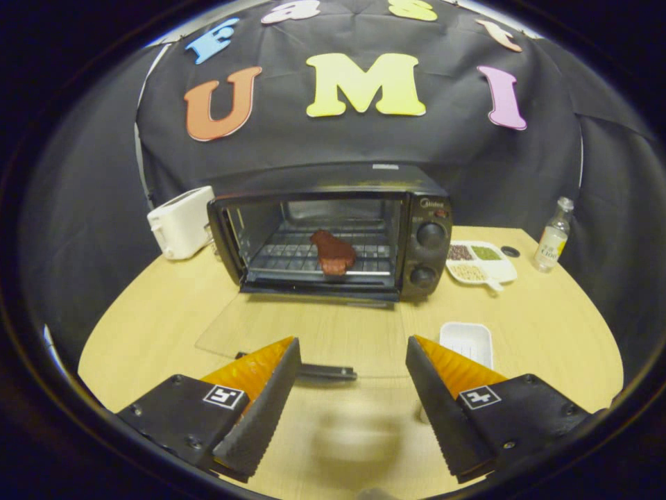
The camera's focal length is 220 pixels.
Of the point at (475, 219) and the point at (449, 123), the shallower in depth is the point at (449, 123).
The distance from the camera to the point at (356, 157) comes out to 24.2 inches.
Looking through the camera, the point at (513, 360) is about 7.3 inches away.
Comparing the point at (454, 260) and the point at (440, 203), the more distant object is the point at (454, 260).
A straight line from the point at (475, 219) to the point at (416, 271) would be 21.4 inches long.
